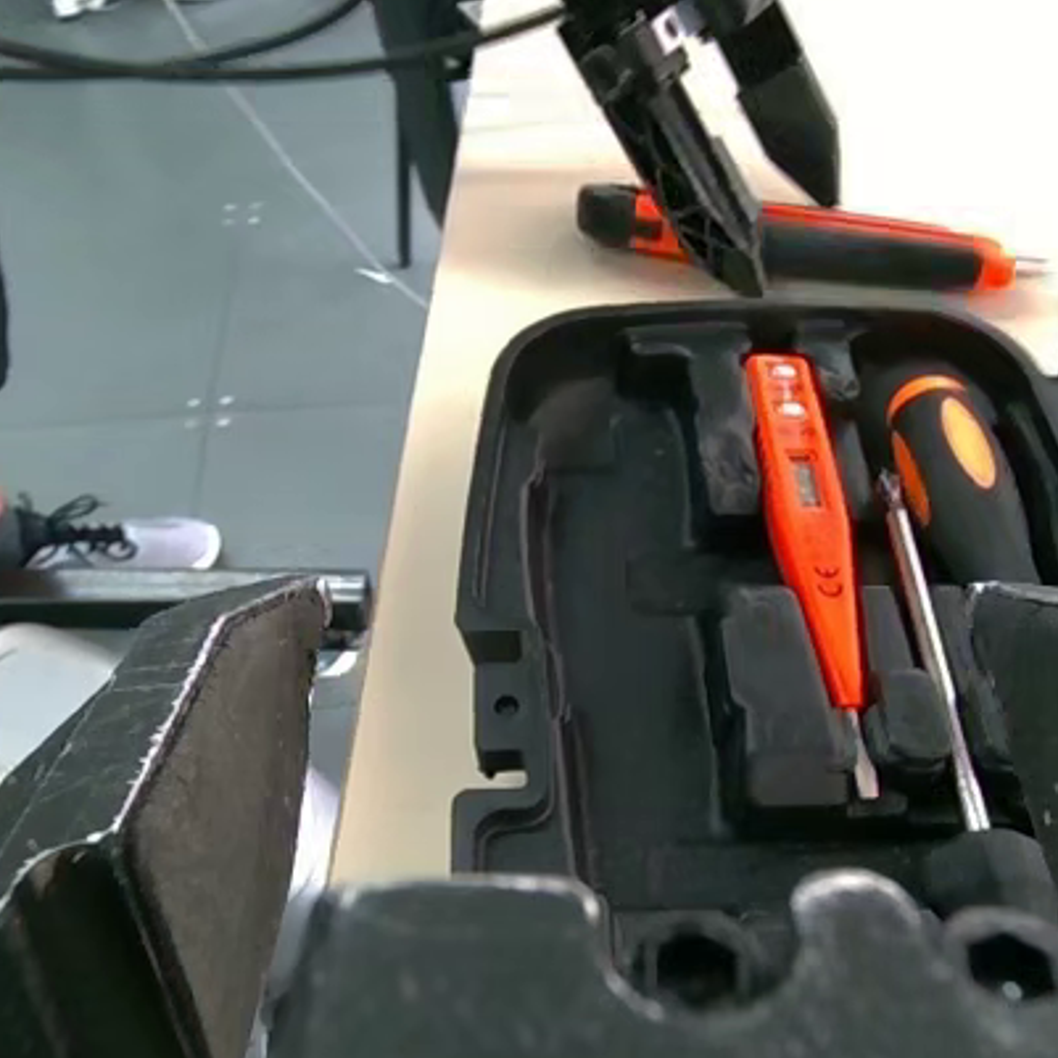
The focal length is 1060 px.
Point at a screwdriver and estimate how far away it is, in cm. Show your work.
Location: (808, 518)
Edges: (786, 584), (853, 567)
Size in pixels = √((853 − 786)² + (584 − 567)²) = 69 px
Actual size ≈ 1.5 cm
Depth = focal length × actual size ÷ size in pixels = 1060 × 1.5 ÷ 69 = 23.0 cm
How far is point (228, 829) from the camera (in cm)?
7.3
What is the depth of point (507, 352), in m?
0.26
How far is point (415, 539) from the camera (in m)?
0.26
